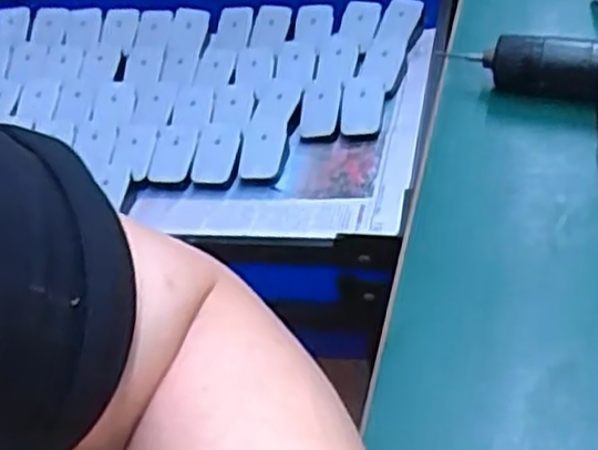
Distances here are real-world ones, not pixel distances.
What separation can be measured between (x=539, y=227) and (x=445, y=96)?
0.412ft

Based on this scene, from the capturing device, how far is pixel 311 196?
0.776 metres

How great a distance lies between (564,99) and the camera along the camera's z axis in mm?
480

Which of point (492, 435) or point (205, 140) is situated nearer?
point (492, 435)

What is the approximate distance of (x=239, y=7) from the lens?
950 millimetres

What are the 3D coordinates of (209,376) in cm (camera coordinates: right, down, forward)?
(-2.7, 4.7, 24.6)

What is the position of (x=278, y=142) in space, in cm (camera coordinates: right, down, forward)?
(-2.0, -8.7, 82.6)

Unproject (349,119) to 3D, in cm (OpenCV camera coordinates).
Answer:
(5.3, -11.0, 80.5)

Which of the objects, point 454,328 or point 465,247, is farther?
point 465,247

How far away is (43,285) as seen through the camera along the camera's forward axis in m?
0.211

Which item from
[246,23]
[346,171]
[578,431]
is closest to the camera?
[578,431]

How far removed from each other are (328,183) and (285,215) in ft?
0.178

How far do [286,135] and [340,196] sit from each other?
11.6cm

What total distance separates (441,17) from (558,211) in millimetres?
500

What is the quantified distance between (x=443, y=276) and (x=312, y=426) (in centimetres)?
18.5

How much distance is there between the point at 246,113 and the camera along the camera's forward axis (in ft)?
2.815

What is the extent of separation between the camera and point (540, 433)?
33.5 cm

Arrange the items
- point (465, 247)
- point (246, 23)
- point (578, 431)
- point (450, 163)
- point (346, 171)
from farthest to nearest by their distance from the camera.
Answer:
point (246, 23)
point (346, 171)
point (450, 163)
point (465, 247)
point (578, 431)

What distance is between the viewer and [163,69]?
93.6 cm

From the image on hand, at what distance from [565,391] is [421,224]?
13.0 cm

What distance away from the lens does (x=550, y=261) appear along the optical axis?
1.347ft

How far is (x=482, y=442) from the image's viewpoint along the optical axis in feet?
1.106

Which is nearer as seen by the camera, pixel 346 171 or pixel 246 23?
pixel 346 171
